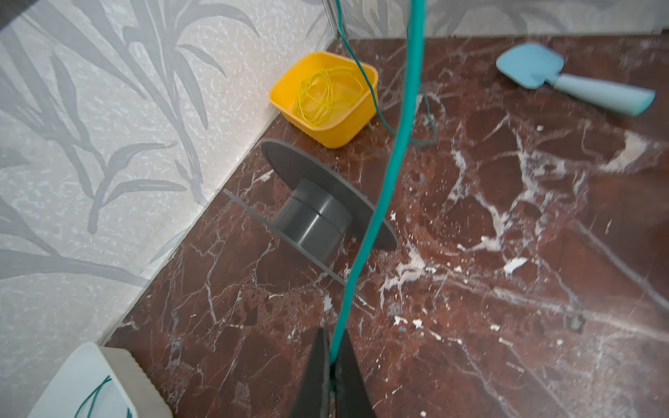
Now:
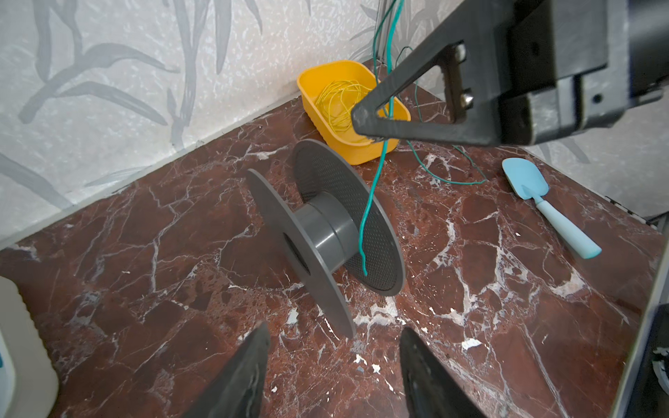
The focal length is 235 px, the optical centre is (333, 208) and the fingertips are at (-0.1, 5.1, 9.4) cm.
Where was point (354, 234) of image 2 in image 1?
[339, 206]
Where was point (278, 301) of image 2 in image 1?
[311, 294]
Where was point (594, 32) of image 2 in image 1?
out of view
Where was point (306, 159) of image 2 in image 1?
[274, 160]
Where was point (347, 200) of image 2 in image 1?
[317, 179]
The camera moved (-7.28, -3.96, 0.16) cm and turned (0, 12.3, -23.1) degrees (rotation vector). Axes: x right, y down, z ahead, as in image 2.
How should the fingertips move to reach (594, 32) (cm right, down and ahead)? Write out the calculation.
Same point in image 1: out of view, so can't triangulate
Depth: about 8.1 cm
Right of the camera: about 9.0 cm
Down from the camera: about -5.7 cm
Offset = (right, down, depth) - fingertips = (9.0, -5.7, 8.1) - (-0.1, 5.1, 9.4) = (9.1, -10.8, -1.3) cm
Would the fingertips close on that exact spot? no
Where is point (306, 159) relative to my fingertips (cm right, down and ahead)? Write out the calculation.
Same point in image 1: (274, 160)
Lens distortion: small
With the camera's turn undone = (274, 160) rotated by (0, -12.3, 23.1) degrees = (244, 125)
Shift in x = 244 - 306 = -62 px
Pixels from centre = 244 - 333 = -89 px
Depth = (focal length * move right - pixels from centre * move ahead) / shift = (235 * (-7.28) - (-89) * 0.16) / (-62) = (-1710.8 - (-14.24)) / (-62) = -1696.56 / (-62) = 27.4 cm
Right of the camera: about -3.1 cm
Down from the camera: about -5.3 cm
Offset = (right, down, depth) - fingertips = (-3.1, -5.3, 27.4) - (-0.1, 5.1, 9.4) = (-3.0, -10.4, 18.0) cm
Would the fingertips close on that exact spot? no
